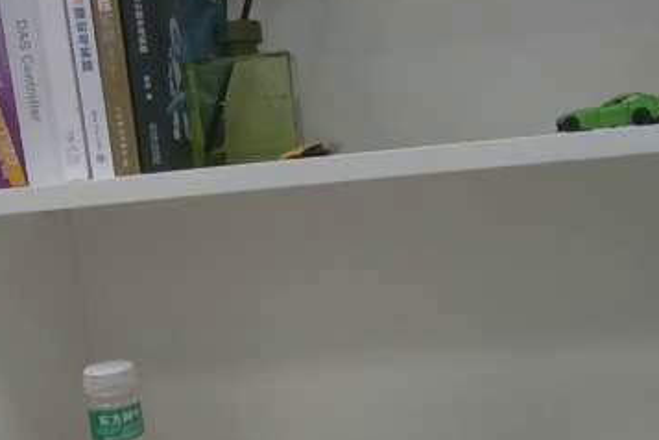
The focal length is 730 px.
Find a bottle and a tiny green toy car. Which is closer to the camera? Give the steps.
Bottle: pixel (244, 110), depth ≈ 60.2 cm
Tiny green toy car: pixel (626, 110), depth ≈ 51.4 cm
Comparison: 51.4 < 60.2
Closer to the camera: tiny green toy car
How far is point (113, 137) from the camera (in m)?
0.549
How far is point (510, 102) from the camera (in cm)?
70.6
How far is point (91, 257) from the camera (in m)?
0.761
